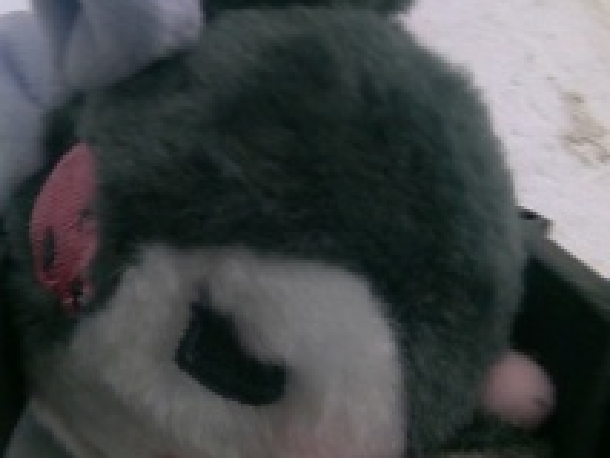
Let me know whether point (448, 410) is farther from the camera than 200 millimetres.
no
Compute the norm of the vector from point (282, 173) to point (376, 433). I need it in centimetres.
3.0 centimetres
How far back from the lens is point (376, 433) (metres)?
0.069 metres
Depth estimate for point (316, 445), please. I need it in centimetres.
6.8 centimetres
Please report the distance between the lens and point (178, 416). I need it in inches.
2.6 inches
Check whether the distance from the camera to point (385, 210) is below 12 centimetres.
yes
